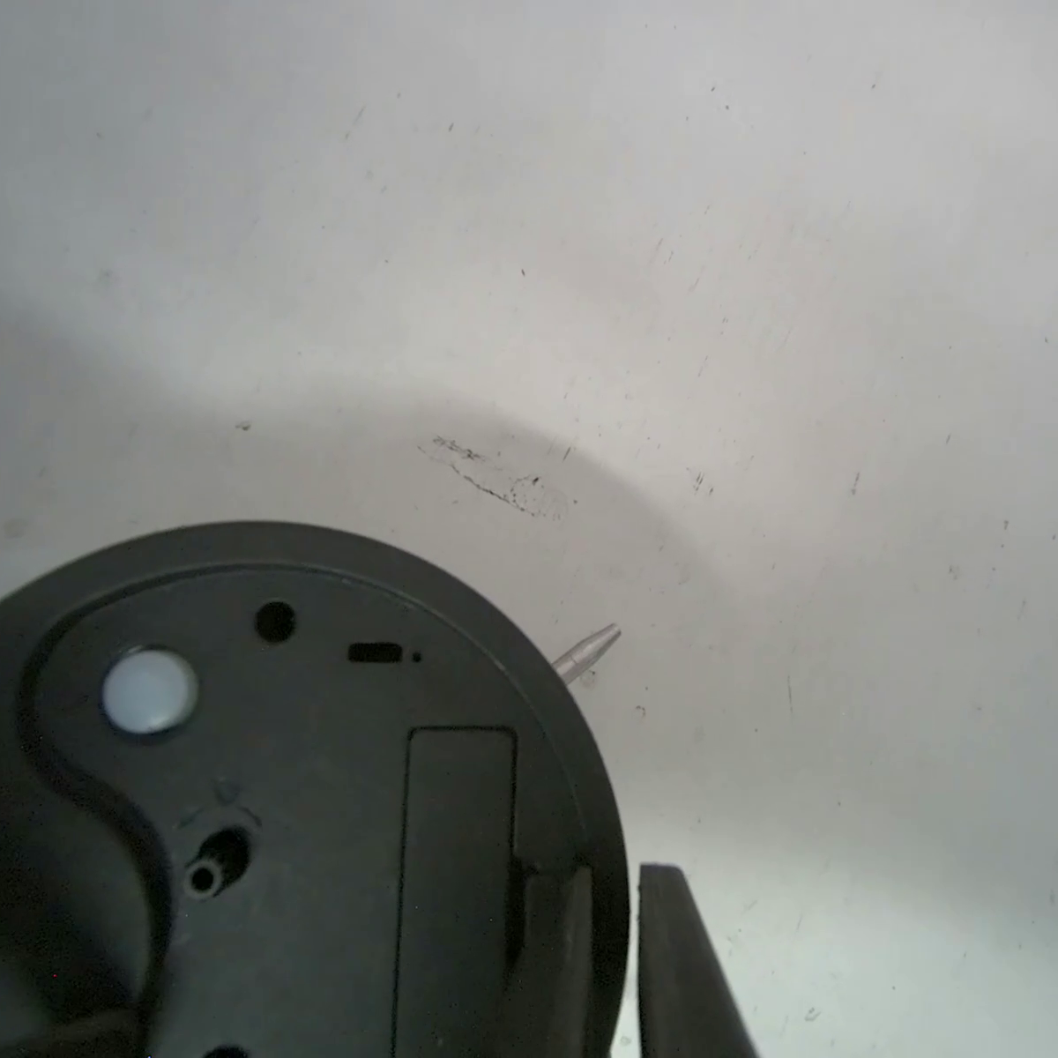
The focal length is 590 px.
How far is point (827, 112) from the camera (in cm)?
17.2
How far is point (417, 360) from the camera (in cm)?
14.6
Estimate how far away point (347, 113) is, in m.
0.150
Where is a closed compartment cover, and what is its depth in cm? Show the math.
Pixel: (462, 871)
Opposite edges: (401, 890), (509, 896)
Size in the image = √((509 − 401)² + (896 − 890)²) = 108 px
True size ≈ 1.7 cm
Distance from the camera = focal length × true size / size in the image = 590 × 1.7 / 108 = 9.3 cm
